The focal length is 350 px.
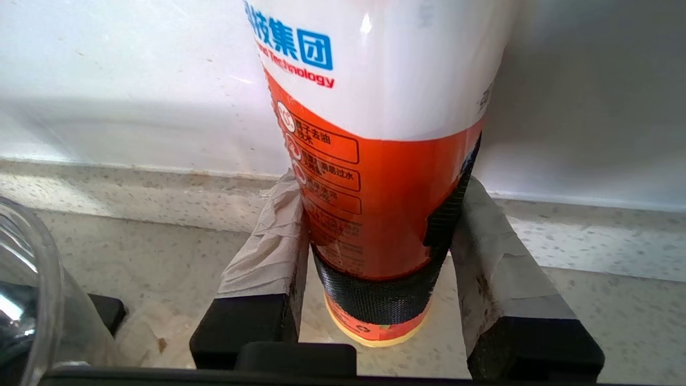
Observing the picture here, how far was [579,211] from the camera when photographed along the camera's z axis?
155 mm

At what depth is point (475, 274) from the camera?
9.8cm

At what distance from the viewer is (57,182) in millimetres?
232

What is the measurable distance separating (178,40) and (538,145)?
0.499 feet

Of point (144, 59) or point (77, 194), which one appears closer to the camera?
point (144, 59)

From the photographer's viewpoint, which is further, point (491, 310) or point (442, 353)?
point (442, 353)

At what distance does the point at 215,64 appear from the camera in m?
0.15

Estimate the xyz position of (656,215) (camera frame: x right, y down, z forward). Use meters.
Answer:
(0.135, 0.009, 0.150)

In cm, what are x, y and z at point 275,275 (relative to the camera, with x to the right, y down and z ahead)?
(-1.8, 2.0, 8.7)

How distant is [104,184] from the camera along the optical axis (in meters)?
0.22

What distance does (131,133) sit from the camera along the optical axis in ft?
0.63

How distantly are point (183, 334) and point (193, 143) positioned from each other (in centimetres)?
10.3

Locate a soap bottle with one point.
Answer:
(386,80)

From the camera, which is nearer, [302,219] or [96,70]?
[302,219]

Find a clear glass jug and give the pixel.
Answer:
[31,279]

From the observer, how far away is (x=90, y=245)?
0.23m

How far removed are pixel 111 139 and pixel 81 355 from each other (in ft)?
0.38

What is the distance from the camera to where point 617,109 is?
123mm

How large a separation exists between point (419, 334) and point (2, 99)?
0.859 ft
